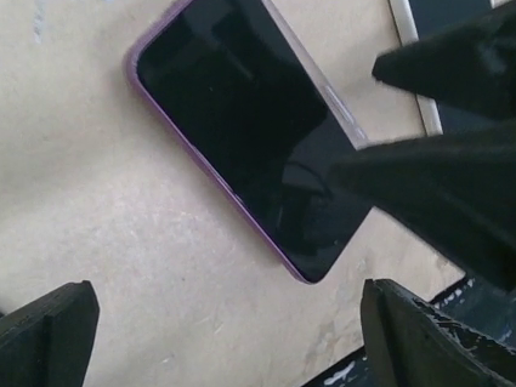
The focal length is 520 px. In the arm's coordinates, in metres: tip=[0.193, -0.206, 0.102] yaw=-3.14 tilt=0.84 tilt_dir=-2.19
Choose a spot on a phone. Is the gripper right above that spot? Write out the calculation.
Phone: at (226, 77)
Going straight down, the gripper lands at: (118, 225)
Gap right in the picture ~ 0.042 m
Gap up in the picture ~ 0.064 m
Picture right, in the arm's axes = (cos(yaw), sin(yaw)) = (cos(-3.14), sin(-3.14)) = (-1.000, -0.002)
Picture up, in the arm's axes = (-sin(yaw), cos(yaw)) = (0.002, -1.000)
Move = gap right * picture right + gap up * picture up = 0.042 * (-1.000, -0.002) + 0.064 * (0.002, -1.000) = (-0.042, -0.064) m
Goal = tip + move = (0.193, -0.206) + (-0.042, -0.064) = (0.151, -0.270) m
Distance to move = sqrt((-0.042)**2 + (-0.064)**2) = 0.077 m
Lined up (within 0.02 m)? 0.077 >= 0.02, so no
